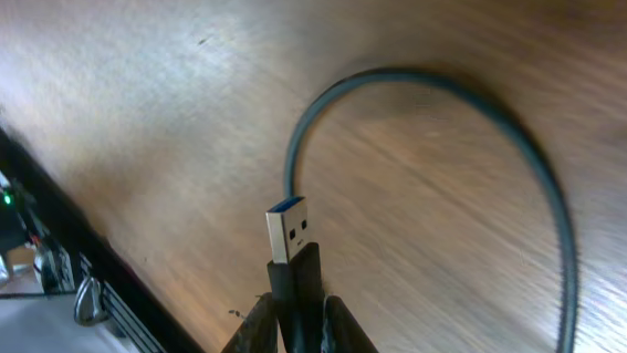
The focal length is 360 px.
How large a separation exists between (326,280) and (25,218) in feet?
1.159

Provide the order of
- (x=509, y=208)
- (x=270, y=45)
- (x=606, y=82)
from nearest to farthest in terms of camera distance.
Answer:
1. (x=606, y=82)
2. (x=509, y=208)
3. (x=270, y=45)

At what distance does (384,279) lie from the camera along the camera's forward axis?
5.95 inches

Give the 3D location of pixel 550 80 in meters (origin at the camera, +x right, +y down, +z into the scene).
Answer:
(0.062, -0.025, 0.094)

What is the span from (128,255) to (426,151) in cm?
29.1

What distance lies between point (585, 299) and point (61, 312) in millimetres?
450

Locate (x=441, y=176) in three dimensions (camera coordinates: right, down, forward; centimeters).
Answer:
(4.3, 0.0, 12.1)

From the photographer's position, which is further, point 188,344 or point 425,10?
point 188,344

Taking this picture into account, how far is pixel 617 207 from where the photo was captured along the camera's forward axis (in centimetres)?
9.5

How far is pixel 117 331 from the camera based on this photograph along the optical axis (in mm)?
356

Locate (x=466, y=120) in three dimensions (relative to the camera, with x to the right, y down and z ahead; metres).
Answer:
(0.046, -0.017, 0.110)

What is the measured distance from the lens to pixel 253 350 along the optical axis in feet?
0.208

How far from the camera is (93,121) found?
0.860ft

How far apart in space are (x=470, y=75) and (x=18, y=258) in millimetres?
484

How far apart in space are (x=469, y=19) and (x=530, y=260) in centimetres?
7.5

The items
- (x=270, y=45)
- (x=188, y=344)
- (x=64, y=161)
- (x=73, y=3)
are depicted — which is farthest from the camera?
(x=64, y=161)

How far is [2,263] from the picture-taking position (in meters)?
0.368

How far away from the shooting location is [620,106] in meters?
0.088

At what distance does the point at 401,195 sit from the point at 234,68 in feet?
0.298

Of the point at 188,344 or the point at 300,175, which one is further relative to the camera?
the point at 188,344

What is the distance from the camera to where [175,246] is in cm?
25.5

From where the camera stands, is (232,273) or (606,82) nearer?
(606,82)

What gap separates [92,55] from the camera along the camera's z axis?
230mm
